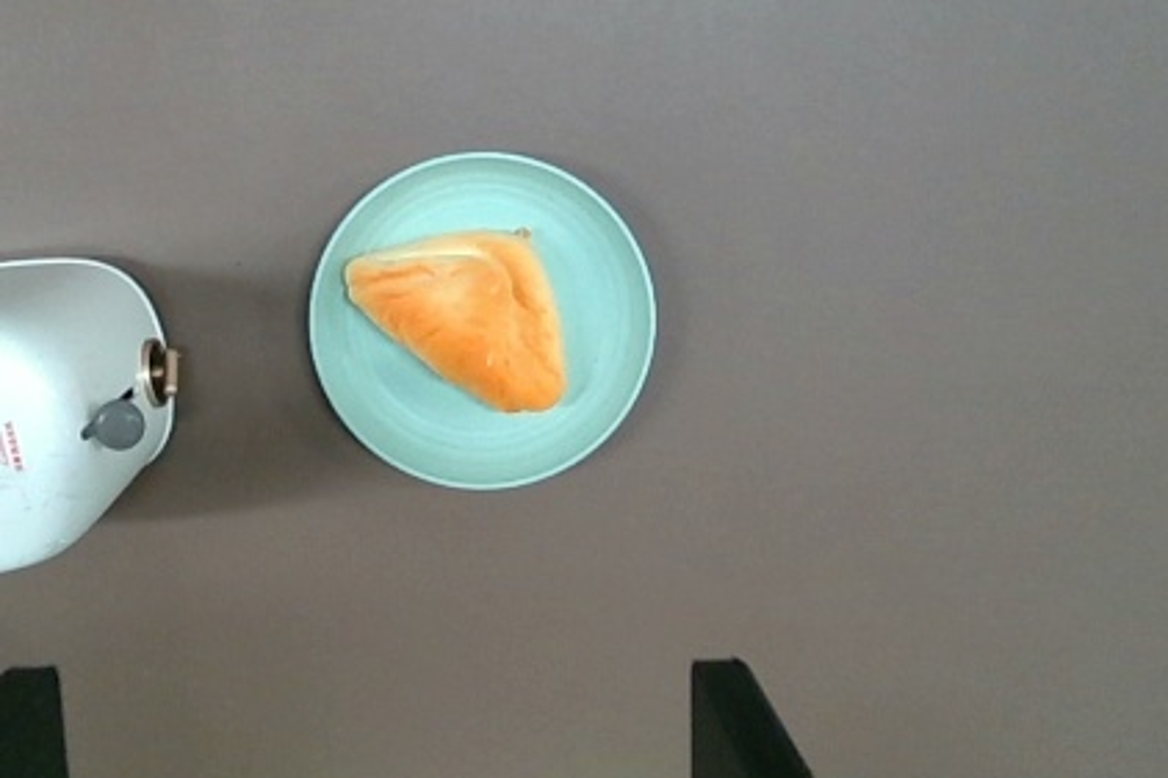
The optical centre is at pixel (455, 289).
Q1. Find the small grey toaster button in the camera frame (x right, y up, z backward) and report its coordinates in mm.
A1. (-157, -65, -501)

